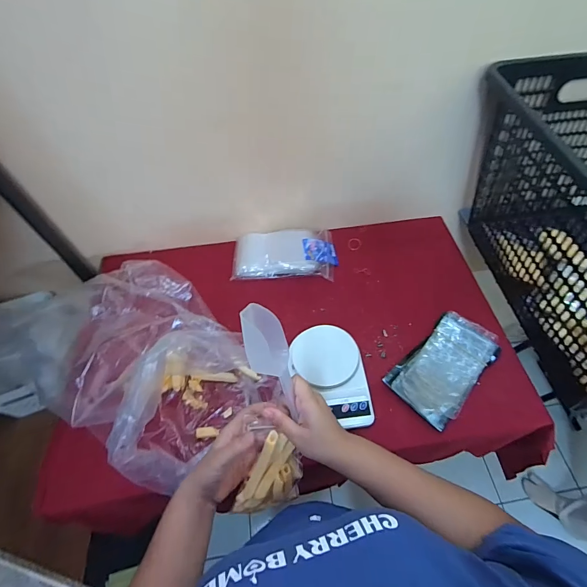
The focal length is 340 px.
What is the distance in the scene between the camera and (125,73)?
0.69 metres

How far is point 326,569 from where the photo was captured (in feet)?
0.83

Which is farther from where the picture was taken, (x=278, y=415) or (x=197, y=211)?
(x=197, y=211)

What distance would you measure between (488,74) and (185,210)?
65.8 centimetres

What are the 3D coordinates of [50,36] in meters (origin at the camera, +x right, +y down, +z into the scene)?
(-0.390, -0.411, 0.588)

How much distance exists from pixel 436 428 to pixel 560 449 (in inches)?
45.52

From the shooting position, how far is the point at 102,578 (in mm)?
636

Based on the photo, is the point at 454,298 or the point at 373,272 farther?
the point at 373,272

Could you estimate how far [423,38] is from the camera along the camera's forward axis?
2.434ft

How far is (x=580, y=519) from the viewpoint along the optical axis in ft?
3.38

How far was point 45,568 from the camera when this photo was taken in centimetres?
59.1

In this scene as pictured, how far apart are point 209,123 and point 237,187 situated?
0.487ft

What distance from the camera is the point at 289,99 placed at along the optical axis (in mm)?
809

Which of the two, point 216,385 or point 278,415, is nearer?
point 278,415

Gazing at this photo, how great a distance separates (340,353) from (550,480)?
1201 millimetres

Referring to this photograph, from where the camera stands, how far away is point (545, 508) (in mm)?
1113

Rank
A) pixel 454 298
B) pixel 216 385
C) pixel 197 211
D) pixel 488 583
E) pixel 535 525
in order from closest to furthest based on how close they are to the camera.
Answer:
pixel 488 583 < pixel 216 385 < pixel 454 298 < pixel 197 211 < pixel 535 525

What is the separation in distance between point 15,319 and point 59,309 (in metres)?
0.08

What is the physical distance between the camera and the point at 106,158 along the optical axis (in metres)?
0.72

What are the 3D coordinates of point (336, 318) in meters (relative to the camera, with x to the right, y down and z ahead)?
(0.086, 0.052, 0.653)

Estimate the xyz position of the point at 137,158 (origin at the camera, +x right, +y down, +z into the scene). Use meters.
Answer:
(-0.329, -0.283, 0.757)

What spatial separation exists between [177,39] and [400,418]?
83.1 cm

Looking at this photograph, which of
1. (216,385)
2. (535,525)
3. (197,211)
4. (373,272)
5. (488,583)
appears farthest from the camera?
(535,525)
